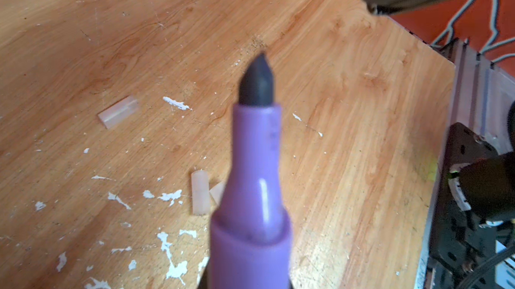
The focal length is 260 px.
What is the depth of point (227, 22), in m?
0.341
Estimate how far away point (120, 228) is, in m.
0.207
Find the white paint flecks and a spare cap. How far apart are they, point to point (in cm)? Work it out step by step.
White paint flecks: pixel (172, 266), depth ≈ 20.5 cm
Spare cap: pixel (118, 112), depth ≈ 23.9 cm
Offset across the image ≈ 13.2 cm
Depth offset = 23.9 − 20.5 = 3.4 cm
Total distance = √(offset across the image² + depth offset²) = √(13.2² + 3.4²) = 13.6 cm
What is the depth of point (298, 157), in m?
0.279
